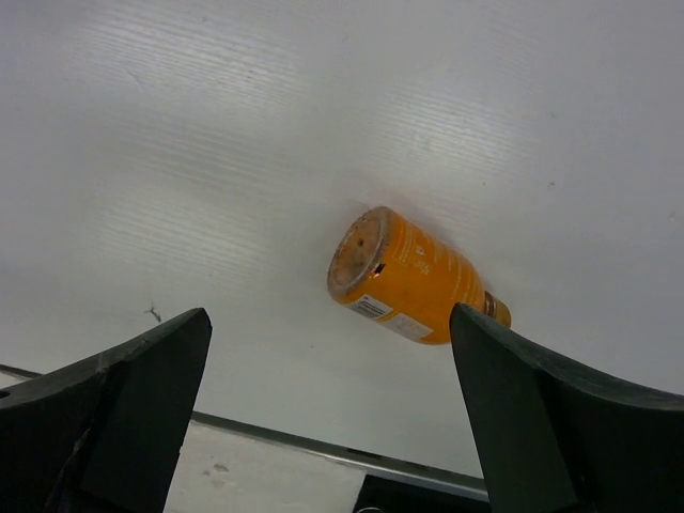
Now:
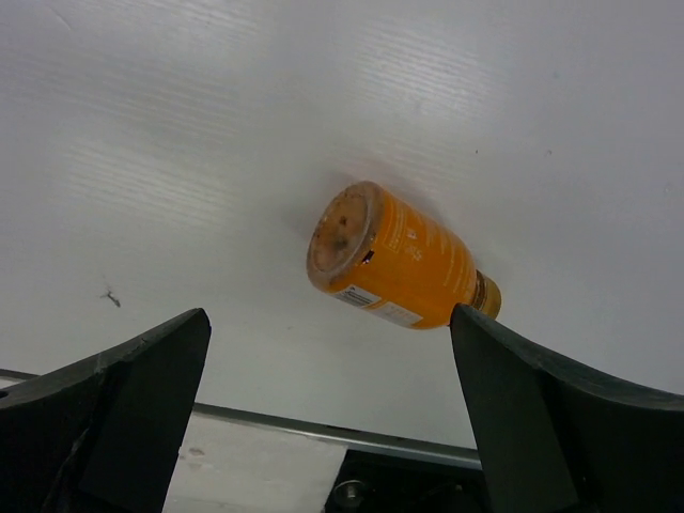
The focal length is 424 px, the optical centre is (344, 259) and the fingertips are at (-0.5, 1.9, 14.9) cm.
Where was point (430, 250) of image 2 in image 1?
[437, 266]
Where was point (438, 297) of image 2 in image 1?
[446, 310]
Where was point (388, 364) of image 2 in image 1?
[406, 387]
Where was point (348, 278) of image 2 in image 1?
[362, 288]
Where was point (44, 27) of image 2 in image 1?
[119, 84]
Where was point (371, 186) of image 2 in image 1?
[384, 209]
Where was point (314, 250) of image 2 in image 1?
[334, 269]
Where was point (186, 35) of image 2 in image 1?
[230, 88]
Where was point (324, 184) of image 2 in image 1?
[344, 211]
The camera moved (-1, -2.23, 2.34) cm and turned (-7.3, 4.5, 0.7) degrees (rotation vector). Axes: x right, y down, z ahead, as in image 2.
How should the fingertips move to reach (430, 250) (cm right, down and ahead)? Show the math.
In image 1: (437, 266)
Lens distortion: small
Corrected for the turn = (437, 266) rotated by (7.3, -4.5, -0.7) degrees = (403, 211)
Parallax in y = 211 − 250 = -39 px
Pixels from centre = 211 − 259 = -48 px
Depth = (focal length × move down − pixels from centre × move ahead) ÷ parallax = (424 × (-2.23) − (-48) × 2.34) ÷ (-39) = (-945.52 − (-112.32)) ÷ (-39) = -833.2 ÷ (-39) = 21.4 cm
Right of the camera = (x − centre x) × depth ÷ focal length = (430 − 344) × 21.4 ÷ 424 = 4.3 cm
Down from the camera = (y − centre y) × depth ÷ focal length = (250 − 259) × 21.4 ÷ 424 = -0.5 cm
Offset = (right, down, depth) − fingertips = (4.3, -0.5, 21.4) − (-0.5, 1.9, 14.9) = (4.8, -2.4, 6.5) cm
Would the fingertips close on that exact spot? no
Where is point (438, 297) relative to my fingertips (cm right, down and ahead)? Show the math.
In image 1: (446, 310)
Lens distortion: small
Corrected for the turn = (446, 310) rotated by (7.3, -4.5, -0.7) degrees = (411, 254)
Parallax in y = 254 − 297 = -43 px
Pixels from centre = 254 − 259 = -5 px
Depth = (focal length × move down − pixels from centre × move ahead) ÷ parallax = (424 × (-2.23) − (-5) × 2.34) ÷ (-43) = (-945.52 − (-11.7)) ÷ (-43) = -933.82 ÷ (-43) = 21.7 cm
Right of the camera = (x − centre x) × depth ÷ focal length = (438 − 344) × 21.7 ÷ 424 = 4.8 cm
Down from the camera = (y − centre y) × depth ÷ focal length = (297 − 259) × 21.7 ÷ 424 = 1.9 cm
Offset = (right, down, depth) − fingertips = (4.8, 1.9, 21.7) − (-0.5, 1.9, 14.9) = (5.3, 0.0, 6.8) cm
Would the fingertips close on that exact spot? no
